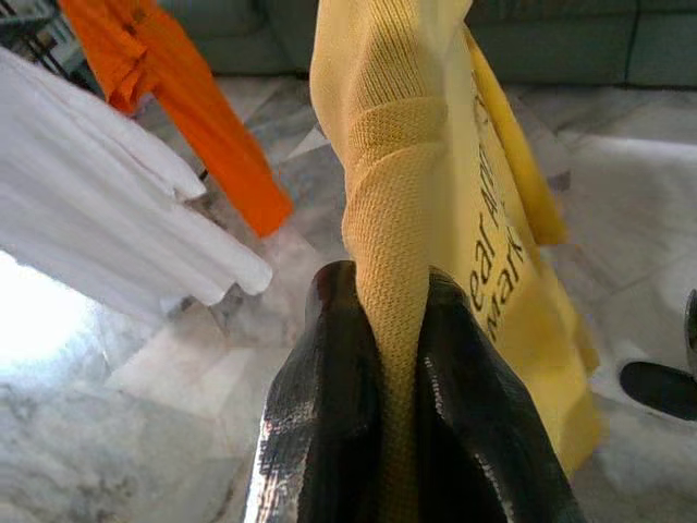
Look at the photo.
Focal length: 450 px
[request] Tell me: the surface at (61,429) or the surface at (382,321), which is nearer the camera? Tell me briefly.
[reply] The surface at (382,321), by the look of it.
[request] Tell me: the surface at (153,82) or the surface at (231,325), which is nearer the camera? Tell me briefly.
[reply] The surface at (153,82), by the look of it.
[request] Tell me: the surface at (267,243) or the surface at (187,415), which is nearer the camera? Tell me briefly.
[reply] The surface at (187,415), by the look of it.
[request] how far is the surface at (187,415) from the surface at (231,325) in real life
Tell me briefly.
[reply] ~21.5 centimeters
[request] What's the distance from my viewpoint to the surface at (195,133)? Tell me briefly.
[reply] I'd estimate 87.4 centimeters.
